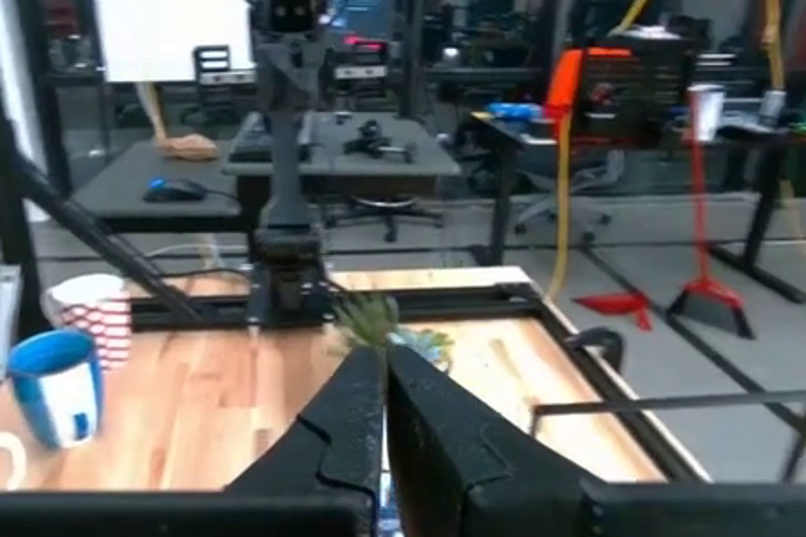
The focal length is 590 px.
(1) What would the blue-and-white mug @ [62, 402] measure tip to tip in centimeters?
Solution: 11.7 cm
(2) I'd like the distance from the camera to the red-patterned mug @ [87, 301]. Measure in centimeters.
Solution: 69.3 cm
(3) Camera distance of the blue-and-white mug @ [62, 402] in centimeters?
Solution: 56.3 cm
